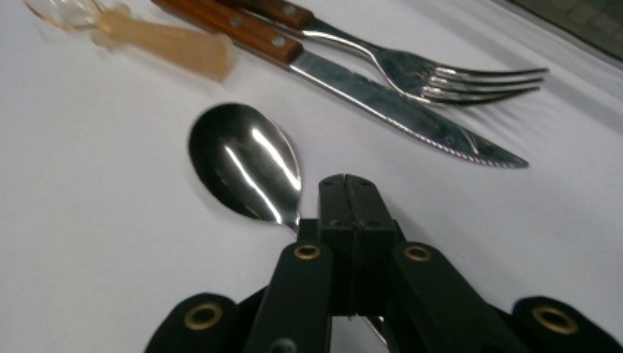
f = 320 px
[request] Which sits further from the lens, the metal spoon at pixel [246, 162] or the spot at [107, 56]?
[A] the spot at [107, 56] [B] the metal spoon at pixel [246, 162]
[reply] [A]
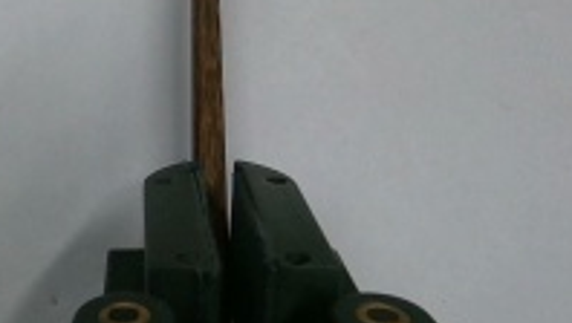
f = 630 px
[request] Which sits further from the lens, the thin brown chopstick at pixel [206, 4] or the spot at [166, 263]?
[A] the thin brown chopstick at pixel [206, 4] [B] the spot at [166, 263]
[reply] [A]
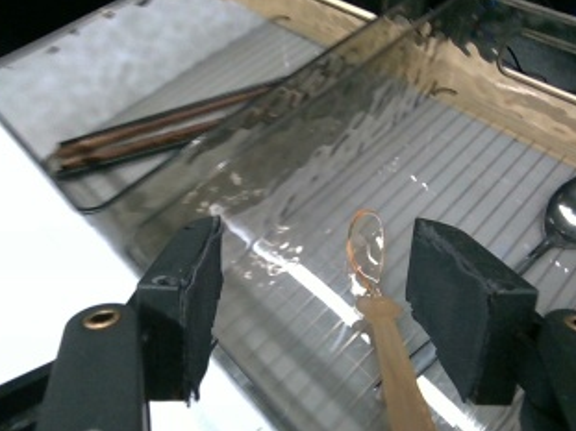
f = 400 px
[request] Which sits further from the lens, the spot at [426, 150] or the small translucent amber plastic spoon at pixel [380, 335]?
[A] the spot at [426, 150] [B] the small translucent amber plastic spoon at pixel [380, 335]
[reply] [A]
